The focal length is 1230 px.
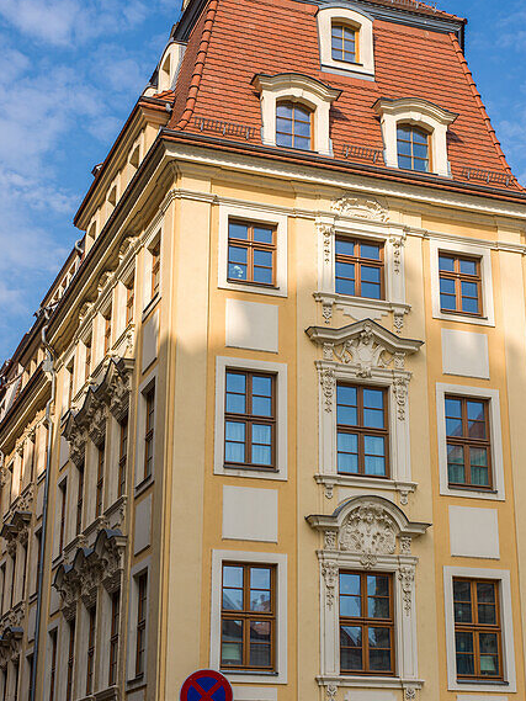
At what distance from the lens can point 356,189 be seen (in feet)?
88.2

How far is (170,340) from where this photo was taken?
24623 mm

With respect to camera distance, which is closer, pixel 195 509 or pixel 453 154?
pixel 195 509

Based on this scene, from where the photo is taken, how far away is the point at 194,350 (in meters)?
24.5

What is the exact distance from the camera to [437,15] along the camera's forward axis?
3162 centimetres

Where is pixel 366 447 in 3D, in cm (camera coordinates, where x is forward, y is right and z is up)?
(2526, 214, -201)

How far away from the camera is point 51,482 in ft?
114

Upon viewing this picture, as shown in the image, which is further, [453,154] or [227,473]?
[453,154]

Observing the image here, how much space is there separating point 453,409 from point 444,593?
410 centimetres

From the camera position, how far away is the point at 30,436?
137ft

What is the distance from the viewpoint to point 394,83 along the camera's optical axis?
2974 centimetres

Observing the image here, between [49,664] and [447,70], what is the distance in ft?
61.0

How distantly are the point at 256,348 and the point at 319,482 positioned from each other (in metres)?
3.05

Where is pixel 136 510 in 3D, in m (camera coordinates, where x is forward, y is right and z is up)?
(25.92, -2.67, -3.38)

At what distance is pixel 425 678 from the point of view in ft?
77.3

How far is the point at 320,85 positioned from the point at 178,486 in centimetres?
980

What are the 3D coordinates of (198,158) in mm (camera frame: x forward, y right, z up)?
(25594, -1317, 3965)

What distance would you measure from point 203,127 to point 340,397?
6345 millimetres

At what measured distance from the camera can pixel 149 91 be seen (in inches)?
1279

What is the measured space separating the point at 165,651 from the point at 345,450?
18.5ft

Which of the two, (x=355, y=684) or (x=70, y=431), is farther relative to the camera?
(x=70, y=431)
